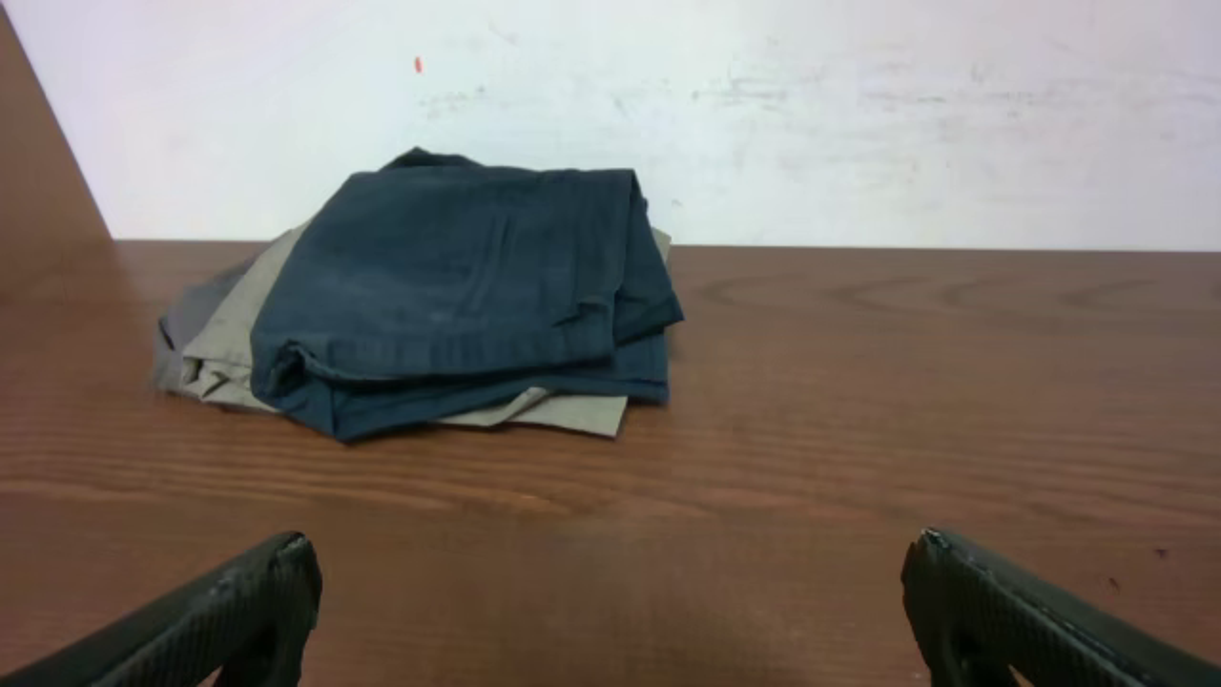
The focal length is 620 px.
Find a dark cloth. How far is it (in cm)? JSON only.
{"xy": [472, 287], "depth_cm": 41.4}
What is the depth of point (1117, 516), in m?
0.318
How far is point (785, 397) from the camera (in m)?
0.407
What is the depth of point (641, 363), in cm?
38.1
